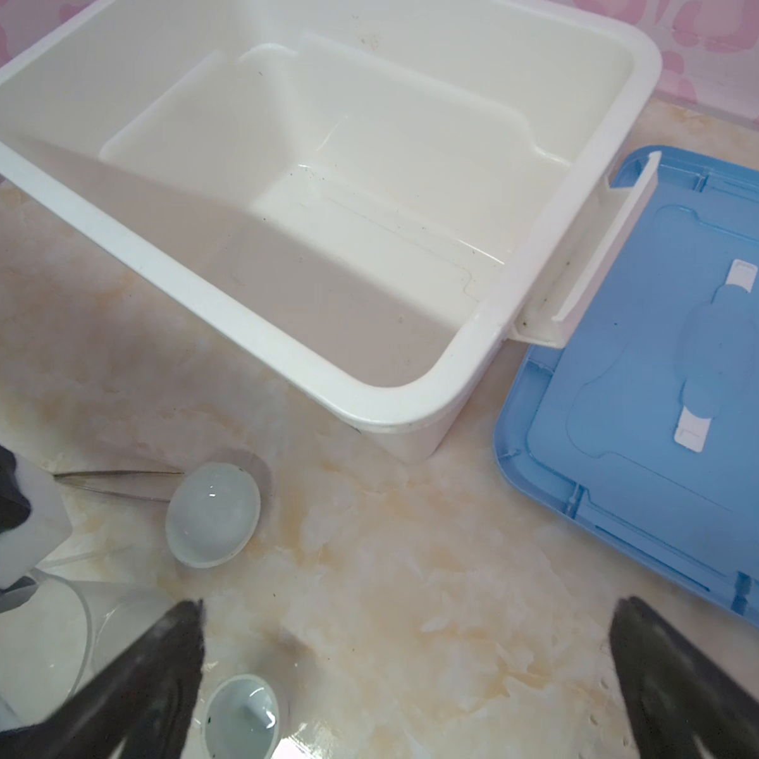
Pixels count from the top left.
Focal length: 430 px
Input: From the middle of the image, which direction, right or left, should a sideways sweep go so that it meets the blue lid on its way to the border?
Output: Right.
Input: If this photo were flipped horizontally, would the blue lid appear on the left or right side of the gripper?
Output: Left.
